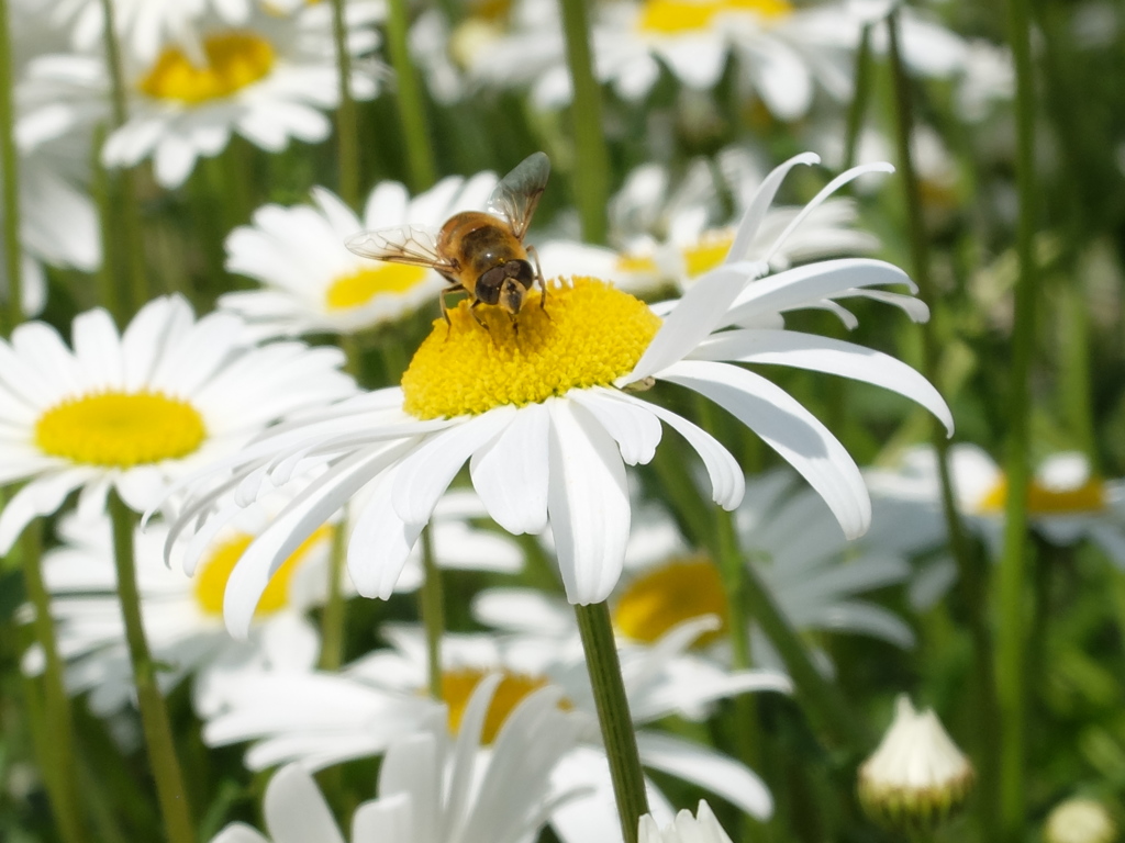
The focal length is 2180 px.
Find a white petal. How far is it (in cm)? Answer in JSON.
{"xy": [828, 363], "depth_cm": 15.2}
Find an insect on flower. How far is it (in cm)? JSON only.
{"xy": [476, 244], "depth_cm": 18.4}
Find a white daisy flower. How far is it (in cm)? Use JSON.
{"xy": [572, 414], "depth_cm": 15.8}
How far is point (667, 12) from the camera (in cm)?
32.3
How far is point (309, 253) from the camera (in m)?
0.226
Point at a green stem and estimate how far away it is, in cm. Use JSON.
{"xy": [938, 446], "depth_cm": 22.6}
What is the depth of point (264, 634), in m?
0.235
